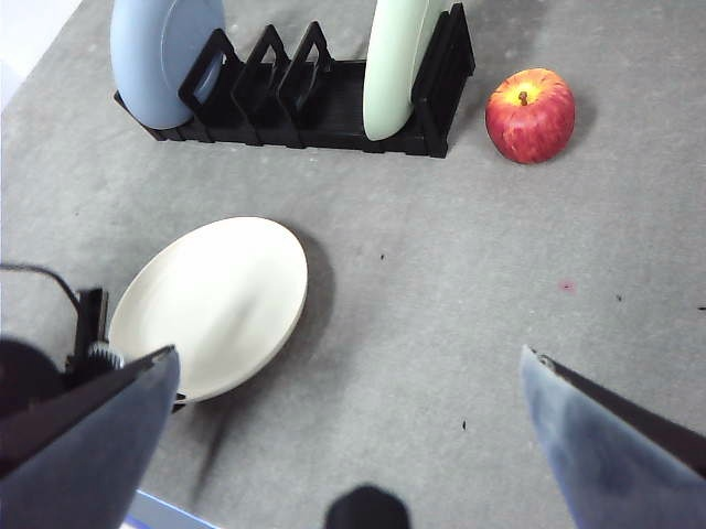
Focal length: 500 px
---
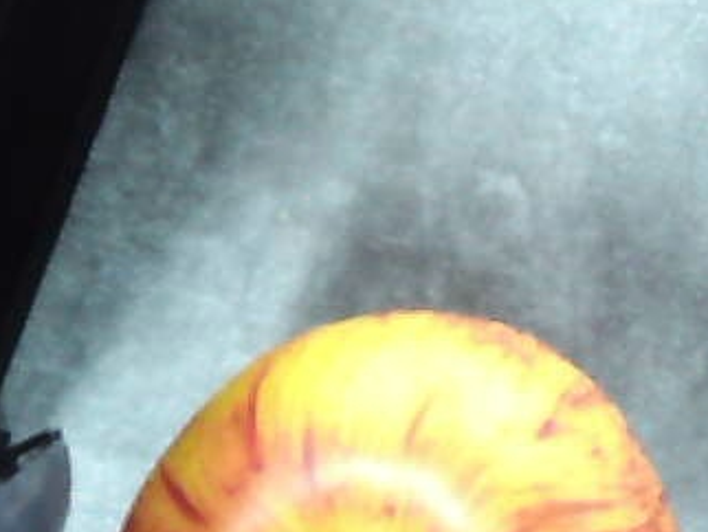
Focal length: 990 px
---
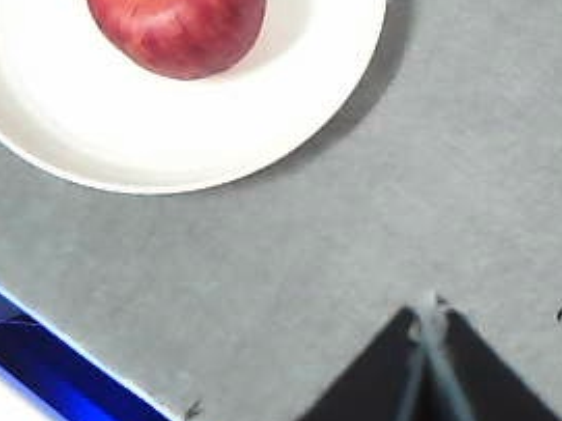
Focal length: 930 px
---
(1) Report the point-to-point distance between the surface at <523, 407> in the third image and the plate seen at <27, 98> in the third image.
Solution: Roughly 37.4 cm
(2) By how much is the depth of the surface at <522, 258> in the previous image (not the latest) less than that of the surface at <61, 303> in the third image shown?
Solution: 26.1 cm
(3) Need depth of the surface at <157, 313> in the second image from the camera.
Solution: Roughly 18.0 cm
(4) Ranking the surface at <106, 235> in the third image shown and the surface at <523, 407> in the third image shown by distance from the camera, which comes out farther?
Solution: The surface at <106, 235> in the third image shown
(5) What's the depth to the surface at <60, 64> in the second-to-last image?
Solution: Roughly 17.0 cm
